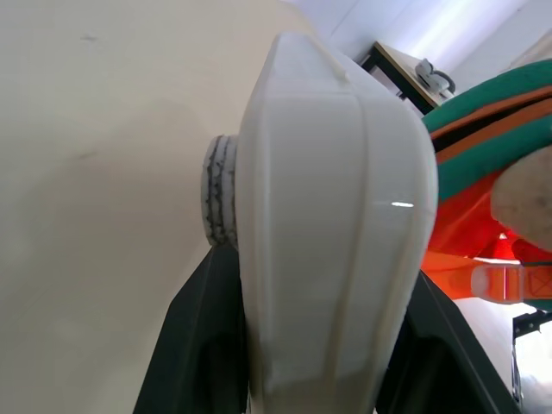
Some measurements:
Q1. What distance is the surface at <343, 341> from the camera at?
A1. 5.6 cm

Q2. How far back from the lens is the surface at <175, 307>?
A2. 6.6 cm

Q3. Please give distance of the surface at <247, 352> from the surface at <343, 341>.
A3. 1.8 cm

Q4. Please report the distance between the lens and the surface at <378, 266>.
A4. 5.5 cm

Q5. How far from the camera would you say the surface at <205, 198> is?
A5. 6.7 cm

Q6. please estimate depth for the surface at <215, 255>
A6. 7.5 cm

